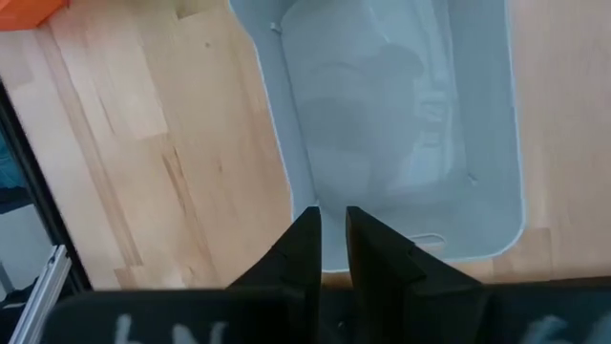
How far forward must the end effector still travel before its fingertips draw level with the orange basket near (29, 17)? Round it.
22 centimetres

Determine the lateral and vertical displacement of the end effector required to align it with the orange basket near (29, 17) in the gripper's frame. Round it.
left by 27 centimetres and up by 9 centimetres

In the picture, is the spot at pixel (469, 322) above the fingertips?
no

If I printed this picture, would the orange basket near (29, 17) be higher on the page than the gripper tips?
yes

